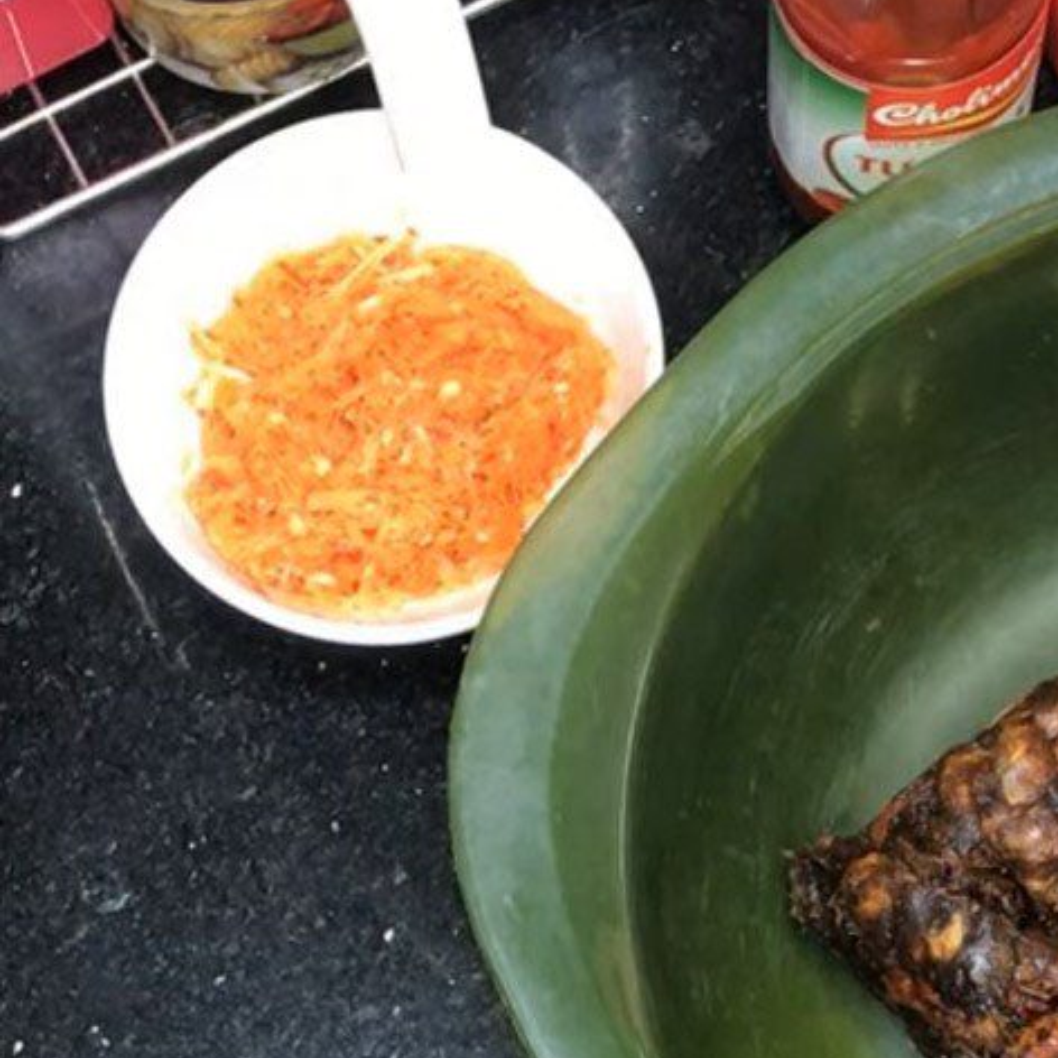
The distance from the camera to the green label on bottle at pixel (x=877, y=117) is 31 inches.
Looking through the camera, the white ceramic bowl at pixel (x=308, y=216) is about 32 inches away.
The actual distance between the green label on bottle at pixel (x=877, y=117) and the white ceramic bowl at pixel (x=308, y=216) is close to 5 inches.
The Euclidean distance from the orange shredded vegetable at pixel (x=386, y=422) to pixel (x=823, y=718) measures 4 inches.
